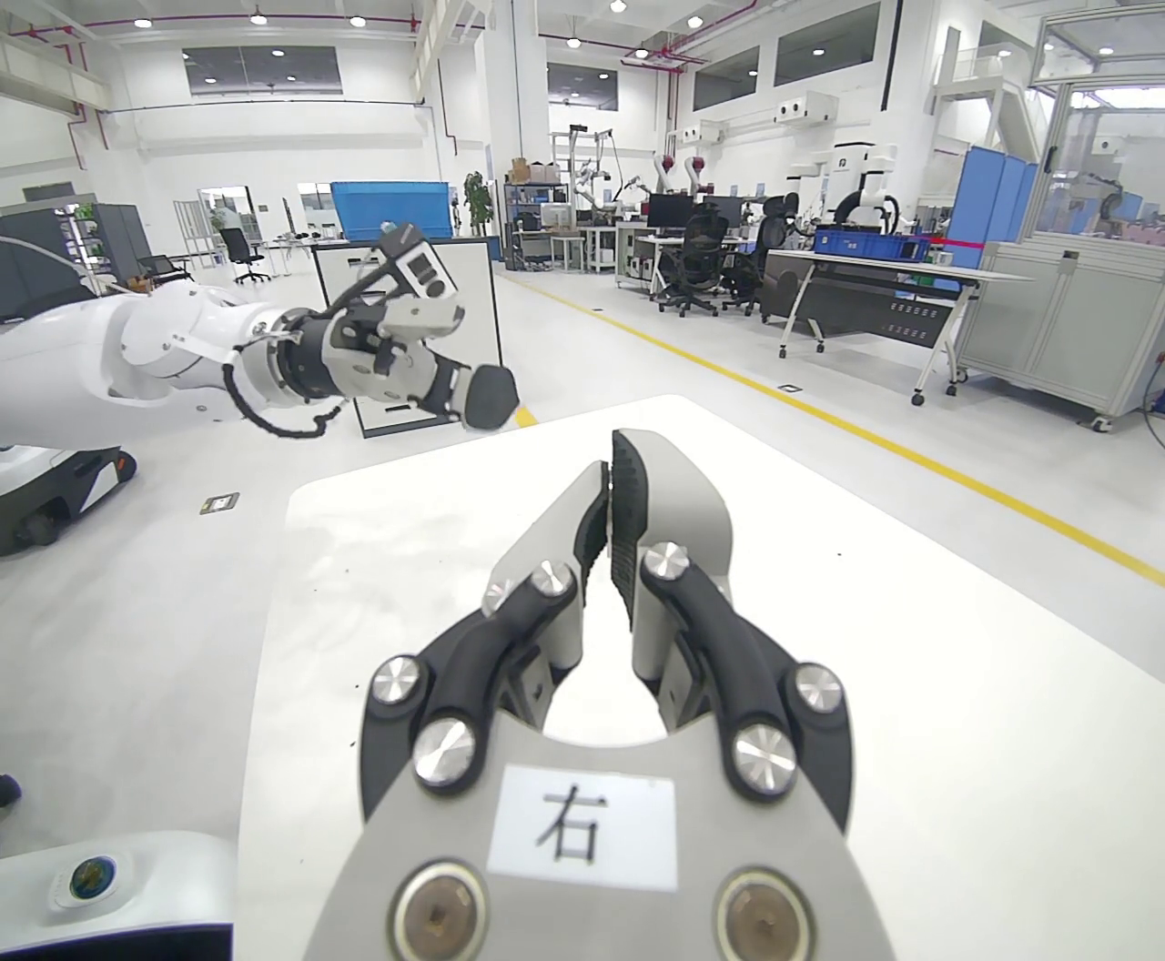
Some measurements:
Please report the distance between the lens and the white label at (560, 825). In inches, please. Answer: About 1.9 inches.
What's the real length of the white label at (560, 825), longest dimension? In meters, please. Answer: Probably 0.021 meters.
